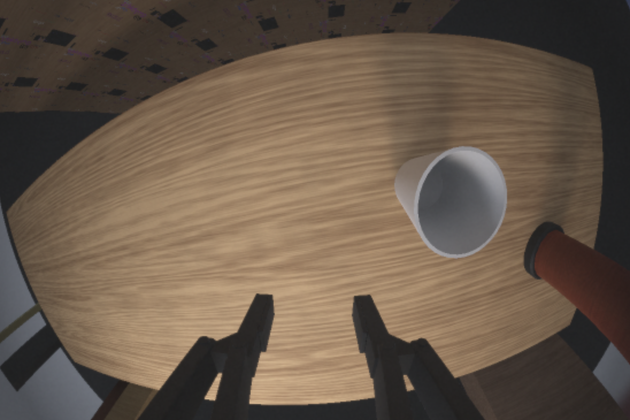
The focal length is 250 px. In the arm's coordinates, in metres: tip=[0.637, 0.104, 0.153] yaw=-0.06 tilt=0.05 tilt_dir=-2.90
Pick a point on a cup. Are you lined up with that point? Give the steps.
Cup: at (453, 199)
Where the gripper would land: (320, 224)
Offset right in the picture ≈ 0.139 m
Offset up in the picture ≈ 0.039 m
Picture right, in the arm's axes = (cos(yaw), sin(yaw)) = (cos(-0.06), sin(-0.06)) = (0.998, -0.060)
Picture up, in the arm's axes = (-sin(yaw), cos(yaw)) = (0.060, 0.998)
Move = offset right · picture right + offset up · picture up = 0.139 · (0.998, -0.060) + 0.039 · (0.060, 0.998) = (0.141, 0.031) m
New position = tip + move = (0.637, 0.104) + (0.141, 0.031) = (0.778, 0.135) m
Distance to move = √(0.141² + 0.031²) = 0.144 m
Lined up (within 0.02 m)? 0.144 ≥ 0.02, so no
